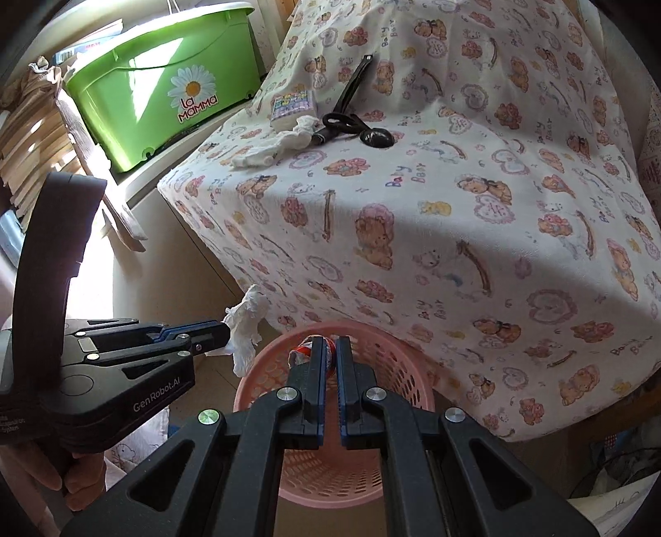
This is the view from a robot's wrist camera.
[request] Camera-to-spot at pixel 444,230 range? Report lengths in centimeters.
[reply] The camera is separated from the spot at pixel 444,230 by 11.8 cm.
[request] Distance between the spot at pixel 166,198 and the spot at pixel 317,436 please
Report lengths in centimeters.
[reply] In the real scene, the spot at pixel 166,198 and the spot at pixel 317,436 are separated by 36.2 cm, point to point.
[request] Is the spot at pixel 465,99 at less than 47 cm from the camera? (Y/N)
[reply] Y
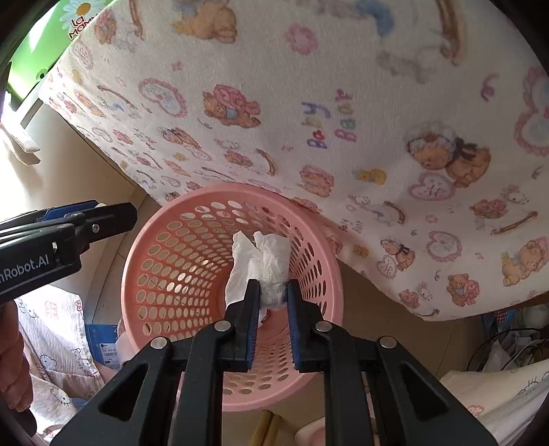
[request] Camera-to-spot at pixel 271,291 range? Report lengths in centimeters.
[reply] The camera is separated from the spot at pixel 271,291 by 11.6 cm.
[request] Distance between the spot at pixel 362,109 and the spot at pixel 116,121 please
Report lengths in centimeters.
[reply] In the real scene, the spot at pixel 362,109 and the spot at pixel 116,121 are separated by 19.7 cm, point to point.
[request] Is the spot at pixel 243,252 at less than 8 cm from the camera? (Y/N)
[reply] N
